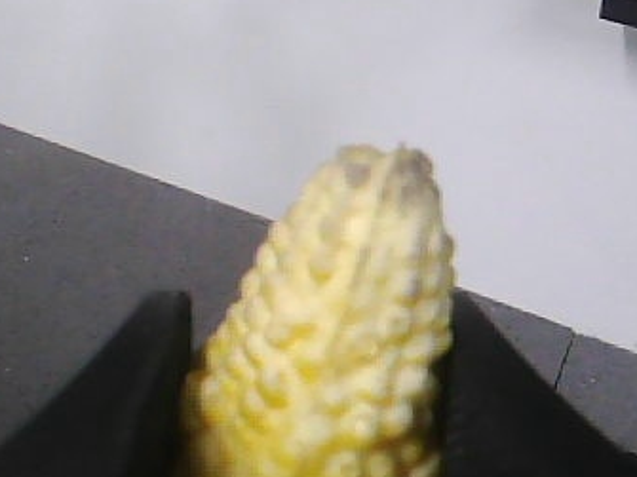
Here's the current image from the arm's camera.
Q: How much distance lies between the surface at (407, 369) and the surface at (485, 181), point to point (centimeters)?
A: 69.8
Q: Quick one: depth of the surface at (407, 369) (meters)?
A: 0.094
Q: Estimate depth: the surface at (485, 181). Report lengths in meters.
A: 0.776
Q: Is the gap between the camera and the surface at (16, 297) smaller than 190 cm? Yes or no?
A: Yes
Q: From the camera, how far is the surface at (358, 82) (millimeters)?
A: 777
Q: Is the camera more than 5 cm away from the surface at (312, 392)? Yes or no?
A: Yes
